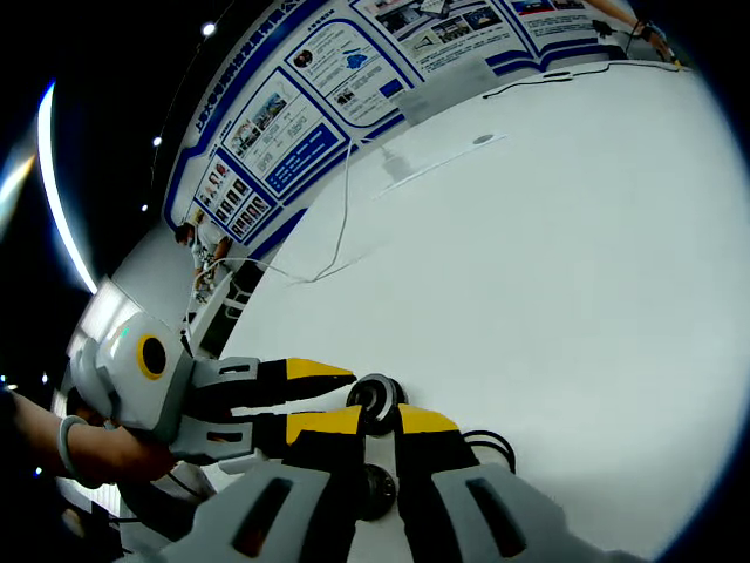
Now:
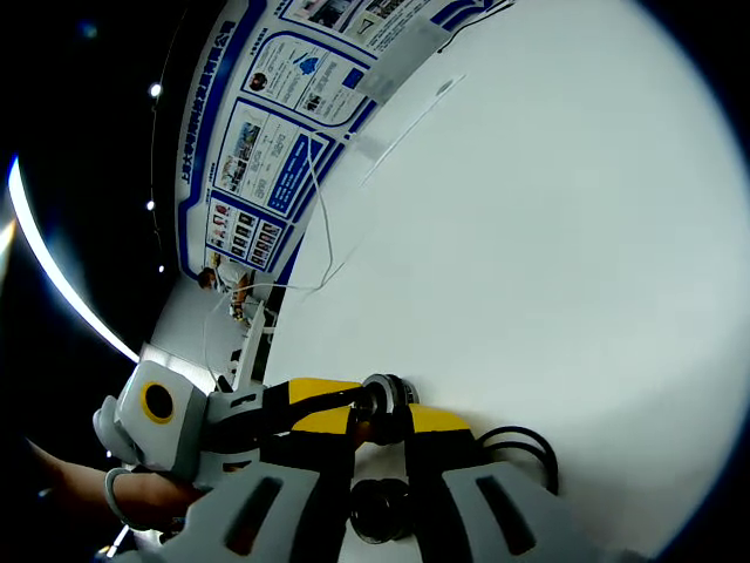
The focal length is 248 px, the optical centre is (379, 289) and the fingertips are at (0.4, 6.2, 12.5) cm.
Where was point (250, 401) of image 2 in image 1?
[241, 371]
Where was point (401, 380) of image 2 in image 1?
[396, 382]
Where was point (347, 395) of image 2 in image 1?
[340, 381]
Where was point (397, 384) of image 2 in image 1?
[396, 385]
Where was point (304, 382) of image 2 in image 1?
[300, 362]
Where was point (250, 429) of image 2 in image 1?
[237, 399]
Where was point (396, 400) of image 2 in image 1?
[395, 400]
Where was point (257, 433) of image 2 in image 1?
[243, 403]
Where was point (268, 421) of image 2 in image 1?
[259, 394]
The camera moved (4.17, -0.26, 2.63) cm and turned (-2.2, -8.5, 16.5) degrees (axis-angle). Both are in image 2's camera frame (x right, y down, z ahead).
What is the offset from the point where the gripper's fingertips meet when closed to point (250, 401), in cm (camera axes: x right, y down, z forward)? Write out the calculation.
In image 1: (241, 371)
Lens distortion: too large to triangulate
Estimated depth ≈ 14.5 cm
Right of the camera ≈ -9.1 cm
Down from the camera ≈ 7.9 cm
From the fingertips = (right, down, depth) - fingertips = (-9.1, 7.9, 14.5) - (0.4, 6.2, 12.5) = (-9.5, 1.7, 2.0) cm
Would the fingertips close on that exact spot? no
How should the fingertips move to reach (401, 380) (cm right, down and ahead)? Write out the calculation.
In image 1: (396, 382)
Lens distortion: small
Corrected for the turn = (396, 382) rotated by (2.2, 8.5, -16.5) degrees = (458, 360)
Disparity in x = 458 - 401 = 57 px
Pixels from centre = 458 - 379 = 79 px
Depth = (focal length * move right - pixels from centre * move ahead) / disparity = (248 * 4.17 - 79 * 2.63) / 57 = (1034.16 - 207.77) / 57 = 826.39 / 57 = 14.5 cm
Right of the camera ≈ 1.3 cm
Down from the camera ≈ 5.5 cm
From the fingertips = (right, down, depth) - fingertips = (1.3, 5.5, 14.5) - (0.4, 6.2, 12.5) = (0.9, -0.7, 2.0) cm
Would the fingertips close on that exact spot? no
